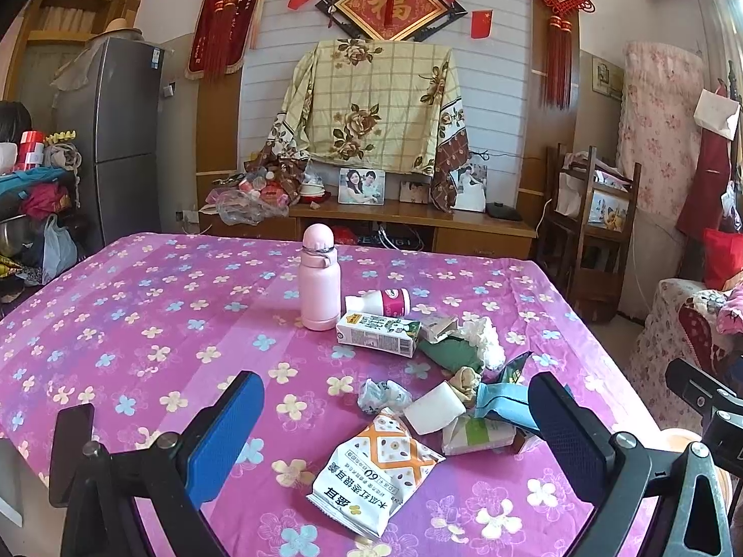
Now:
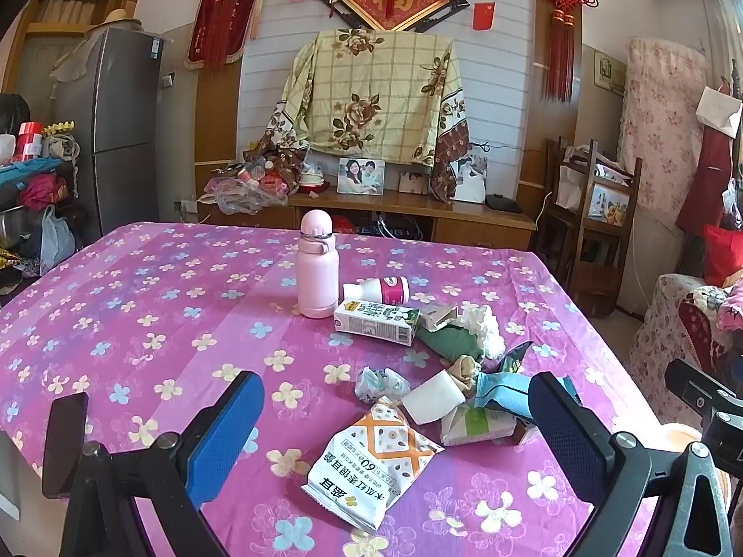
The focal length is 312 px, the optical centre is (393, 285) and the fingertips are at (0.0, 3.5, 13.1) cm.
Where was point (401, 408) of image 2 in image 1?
[403, 419]
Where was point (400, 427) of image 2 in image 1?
[402, 438]
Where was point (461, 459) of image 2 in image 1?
[462, 468]
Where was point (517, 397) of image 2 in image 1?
[517, 407]
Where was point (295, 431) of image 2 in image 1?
[299, 442]
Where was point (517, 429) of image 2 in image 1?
[517, 438]
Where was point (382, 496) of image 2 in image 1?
[385, 504]
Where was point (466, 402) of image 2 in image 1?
[466, 412]
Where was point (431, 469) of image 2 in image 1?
[432, 478]
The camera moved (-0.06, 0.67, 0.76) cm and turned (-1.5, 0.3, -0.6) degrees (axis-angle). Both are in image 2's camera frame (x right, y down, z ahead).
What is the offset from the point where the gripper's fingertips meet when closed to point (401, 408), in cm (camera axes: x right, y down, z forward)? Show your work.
In image 1: (403, 419)
Lens distortion: small
Corrected for the turn = (403, 419) rotated by (1.5, -0.3, 0.6) degrees = (400, 409)
Parallax in x = 400 − 401 = -1 px, too small to triangulate
Estimated depth ≈ 33.2 cm
Right of the camera ≈ 0.9 cm
Down from the camera ≈ 13.9 cm
Offset = (right, down, depth) − fingertips = (0.9, 13.9, 33.2) − (0.0, 3.5, 13.1) = (0.9, 10.4, 20.1) cm
Between the fingers? no
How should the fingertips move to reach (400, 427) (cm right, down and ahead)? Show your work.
In image 1: (402, 438)
Lens distortion: small
Corrected for the turn = (402, 438) rotated by (1.5, -0.3, 0.6) degrees = (399, 428)
Parallax in x = 399 − 400 = -1 px, too small to triangulate
Estimated depth ≈ 28.1 cm
Right of the camera ≈ 0.7 cm
Down from the camera ≈ 13.9 cm
Offset = (right, down, depth) − fingertips = (0.7, 13.9, 28.1) − (0.0, 3.5, 13.1) = (0.7, 10.4, 15.0) cm
Between the fingers? no
